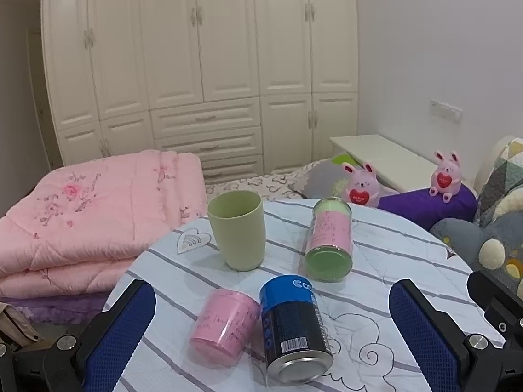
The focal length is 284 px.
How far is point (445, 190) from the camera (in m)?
0.823
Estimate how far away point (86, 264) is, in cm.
75.6
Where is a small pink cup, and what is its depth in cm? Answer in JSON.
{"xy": [224, 328], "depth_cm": 25.8}
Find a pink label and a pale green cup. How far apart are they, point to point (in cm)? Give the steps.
Pink label: pixel (330, 240), depth ≈ 36.1 cm
Pale green cup: pixel (236, 230), depth ≈ 36.3 cm
Gap in the image plane ≈ 12.2 cm
Depth gap = 36.3 − 36.1 = 0.2 cm
Straight-line distance = √(gap in the image plane² + depth gap²) = √(12.2² + 0.2²) = 12.2 cm
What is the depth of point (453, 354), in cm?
6.0
